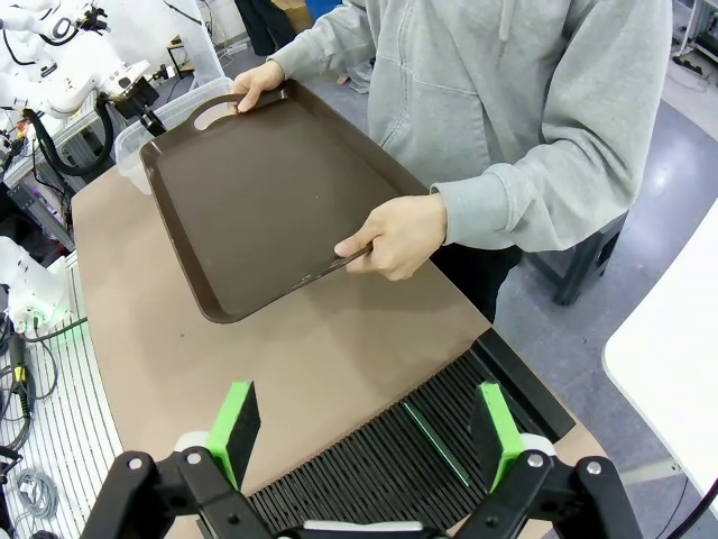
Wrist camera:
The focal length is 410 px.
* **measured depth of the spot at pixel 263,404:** 55.8 centimetres
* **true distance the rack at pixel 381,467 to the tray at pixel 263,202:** 38.0 centimetres
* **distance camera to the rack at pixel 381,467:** 47.5 centimetres
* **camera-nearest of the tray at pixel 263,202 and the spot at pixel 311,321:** The tray at pixel 263,202
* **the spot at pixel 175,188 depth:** 54.0 centimetres
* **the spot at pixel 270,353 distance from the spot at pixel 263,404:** 8.2 centimetres
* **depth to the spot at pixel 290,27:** 244.6 centimetres
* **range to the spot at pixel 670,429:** 44.2 centimetres
